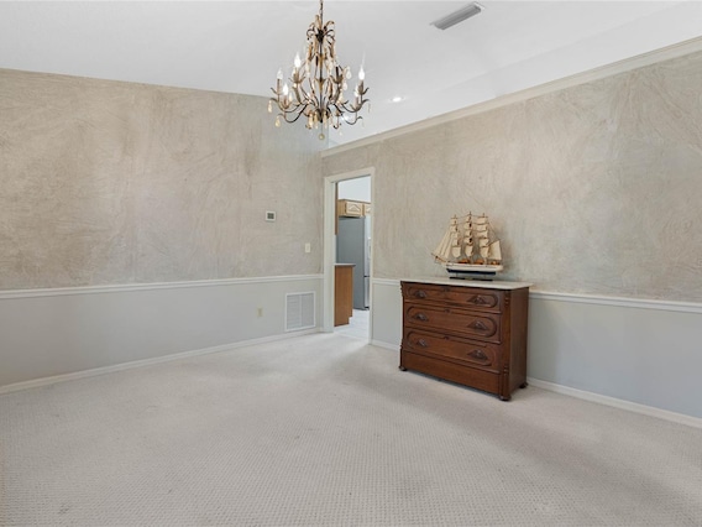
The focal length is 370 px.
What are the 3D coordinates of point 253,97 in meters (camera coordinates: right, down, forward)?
(-1.17, -1.99, 4.47)

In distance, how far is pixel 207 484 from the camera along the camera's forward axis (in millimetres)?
1889

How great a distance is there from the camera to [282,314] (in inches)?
193

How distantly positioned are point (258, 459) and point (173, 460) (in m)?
0.48

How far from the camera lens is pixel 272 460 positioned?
210 centimetres

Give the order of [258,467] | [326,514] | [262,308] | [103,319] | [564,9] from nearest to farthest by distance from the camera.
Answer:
[326,514]
[258,467]
[564,9]
[103,319]
[262,308]

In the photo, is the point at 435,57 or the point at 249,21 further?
the point at 435,57

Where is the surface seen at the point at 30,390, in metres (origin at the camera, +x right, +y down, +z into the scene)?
(-2.70, 1.07, 3.11)

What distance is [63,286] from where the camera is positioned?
333 cm

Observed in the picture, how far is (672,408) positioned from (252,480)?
2.85 metres

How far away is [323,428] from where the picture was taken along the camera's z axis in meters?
2.50

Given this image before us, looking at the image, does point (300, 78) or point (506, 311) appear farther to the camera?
point (506, 311)

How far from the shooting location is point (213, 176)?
4.21m

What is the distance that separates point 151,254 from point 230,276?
894 mm

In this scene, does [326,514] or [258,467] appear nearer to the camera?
[326,514]

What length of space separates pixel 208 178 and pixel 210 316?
155cm

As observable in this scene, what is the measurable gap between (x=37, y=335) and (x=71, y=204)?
118 cm

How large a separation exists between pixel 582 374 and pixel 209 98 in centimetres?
452

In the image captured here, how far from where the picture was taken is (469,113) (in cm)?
371

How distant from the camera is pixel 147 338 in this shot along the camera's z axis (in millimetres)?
3830

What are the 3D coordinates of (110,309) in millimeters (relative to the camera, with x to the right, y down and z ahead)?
(-2326, 448, 3585)

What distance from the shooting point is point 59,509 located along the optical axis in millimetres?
1691

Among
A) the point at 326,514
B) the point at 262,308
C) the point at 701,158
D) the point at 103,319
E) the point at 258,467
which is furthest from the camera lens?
the point at 262,308
